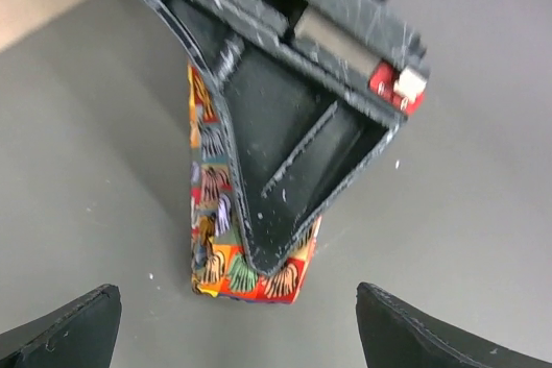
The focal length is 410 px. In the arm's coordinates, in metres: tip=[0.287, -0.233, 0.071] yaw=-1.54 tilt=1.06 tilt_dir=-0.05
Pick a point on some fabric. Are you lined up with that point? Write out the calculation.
Fabric: pixel (222, 273)
Spot straight below the gripper: (226, 299)
Offset right in the image ~ -0.003 m
Offset up in the image ~ 0.011 m
Image right, in the arm's axes = (cos(yaw), sin(yaw)) = (cos(-1.54), sin(-1.54)) = (0.031, -1.000)
Image up, in the arm's axes = (-sin(yaw), cos(yaw)) = (1.000, 0.031)
Move = offset right * image right + offset up * image up = -0.003 * (0.031, -1.000) + 0.011 * (1.000, 0.031) = (0.011, 0.003) m
Goal = tip + move = (0.287, -0.233) + (0.011, 0.003) = (0.298, -0.230) m
Length of the move = sqrt(0.011**2 + 0.003**2) = 0.011 m
Lined up (within 0.02 m)? 0.011 < 0.02, so yes
